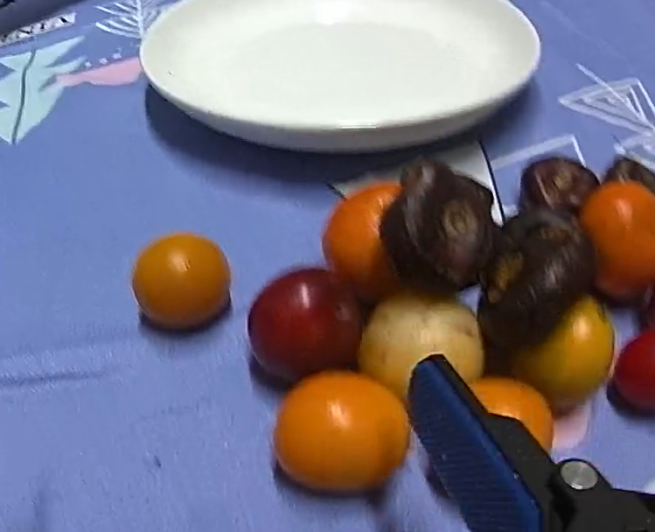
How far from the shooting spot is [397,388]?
162 millimetres

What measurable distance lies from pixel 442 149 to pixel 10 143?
273 millimetres

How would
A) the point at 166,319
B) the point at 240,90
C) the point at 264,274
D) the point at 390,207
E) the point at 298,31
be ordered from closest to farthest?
the point at 390,207, the point at 166,319, the point at 264,274, the point at 240,90, the point at 298,31

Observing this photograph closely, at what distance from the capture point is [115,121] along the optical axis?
12.16 inches

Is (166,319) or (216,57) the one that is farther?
(216,57)

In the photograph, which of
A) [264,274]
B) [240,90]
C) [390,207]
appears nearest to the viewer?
[390,207]

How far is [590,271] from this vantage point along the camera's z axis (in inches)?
6.33

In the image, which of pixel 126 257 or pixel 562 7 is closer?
pixel 126 257

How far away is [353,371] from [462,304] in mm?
42

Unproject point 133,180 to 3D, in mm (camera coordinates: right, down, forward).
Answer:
(-102, -45, 268)

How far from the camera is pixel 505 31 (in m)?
0.324

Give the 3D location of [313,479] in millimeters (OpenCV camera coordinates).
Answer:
(-1, 60, 145)

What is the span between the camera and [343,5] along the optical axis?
1.283ft

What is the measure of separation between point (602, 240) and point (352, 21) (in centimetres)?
26.9

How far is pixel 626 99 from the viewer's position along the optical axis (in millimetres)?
304

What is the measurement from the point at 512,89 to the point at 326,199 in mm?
110

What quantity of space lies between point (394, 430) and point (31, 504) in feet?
0.396

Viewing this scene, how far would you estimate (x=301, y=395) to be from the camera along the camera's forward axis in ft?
0.501

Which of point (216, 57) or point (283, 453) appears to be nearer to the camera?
point (283, 453)

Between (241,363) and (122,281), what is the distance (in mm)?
70

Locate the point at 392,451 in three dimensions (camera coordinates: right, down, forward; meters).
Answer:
(0.020, 0.052, 0.147)

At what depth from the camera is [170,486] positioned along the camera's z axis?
0.159m

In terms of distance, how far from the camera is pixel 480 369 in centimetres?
16.7
